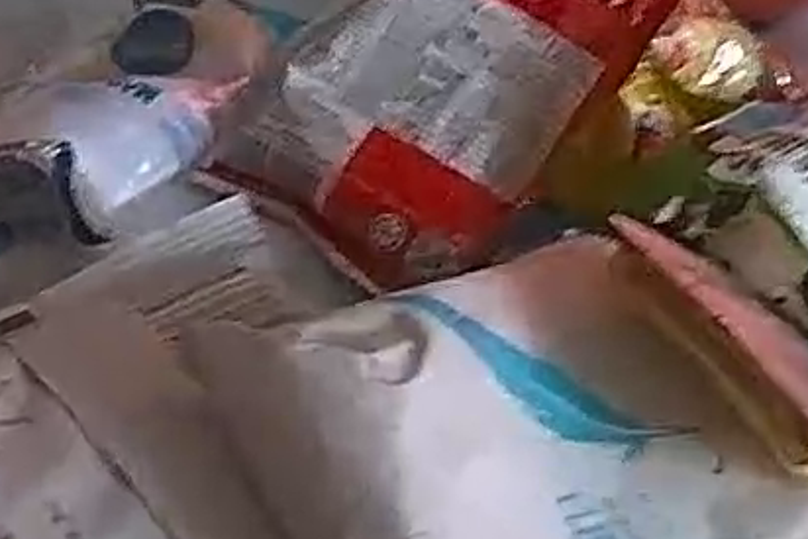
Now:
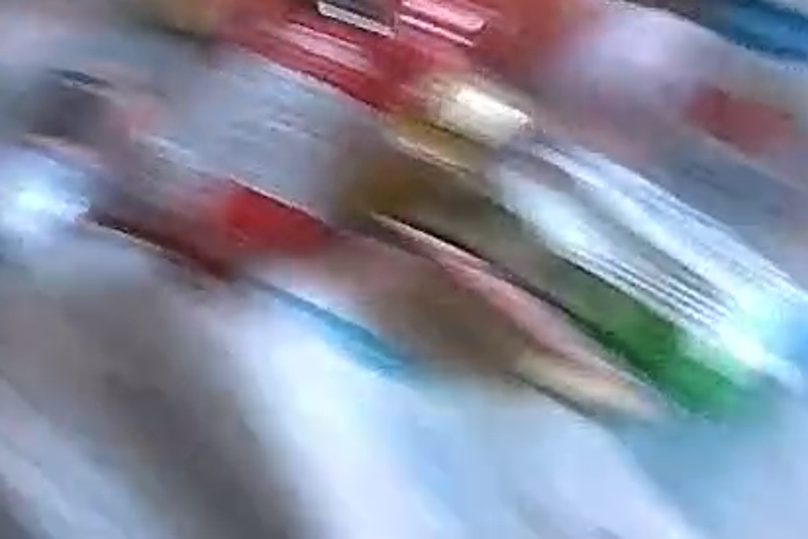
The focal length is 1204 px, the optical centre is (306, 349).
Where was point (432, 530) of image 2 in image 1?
out of view
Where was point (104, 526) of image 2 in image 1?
out of view
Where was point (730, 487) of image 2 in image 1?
out of view
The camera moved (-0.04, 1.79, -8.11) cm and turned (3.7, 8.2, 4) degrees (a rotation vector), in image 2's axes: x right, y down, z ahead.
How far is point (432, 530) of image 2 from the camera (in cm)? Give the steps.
Same point in image 1: out of view, so can't triangulate
Depth ≈ 23.5 cm
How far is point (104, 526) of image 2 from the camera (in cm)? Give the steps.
Same point in image 1: out of view, so can't triangulate
Depth ≈ 23.6 cm
